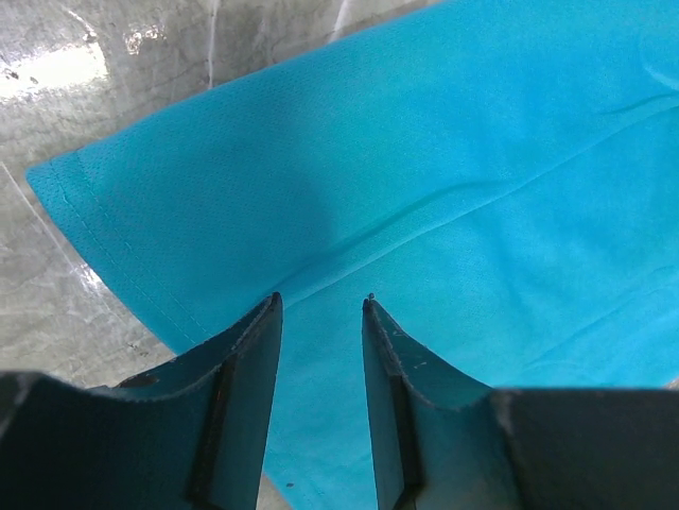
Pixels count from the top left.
Are you pointing at the teal cloth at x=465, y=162 closely enough that the miss is under 40 mm? True or false? -> False.
Distance the end effector must still advance to come level with the teal cloth, in millimetres? -> 81 mm.
